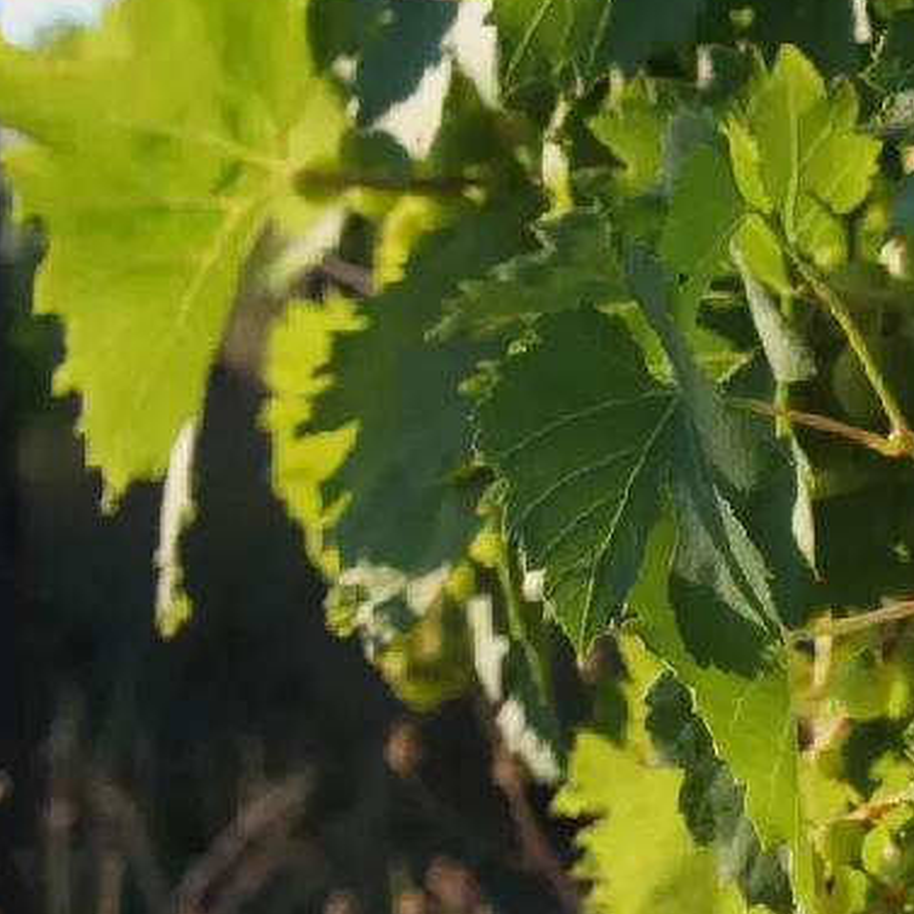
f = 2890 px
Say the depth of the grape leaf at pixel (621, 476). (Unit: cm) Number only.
45.2
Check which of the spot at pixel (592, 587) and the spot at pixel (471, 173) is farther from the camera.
spot at pixel (471, 173)
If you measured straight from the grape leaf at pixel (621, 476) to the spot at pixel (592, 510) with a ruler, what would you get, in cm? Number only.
0.9
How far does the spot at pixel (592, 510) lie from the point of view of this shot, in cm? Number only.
44.6
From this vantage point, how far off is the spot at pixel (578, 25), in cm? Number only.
48.5
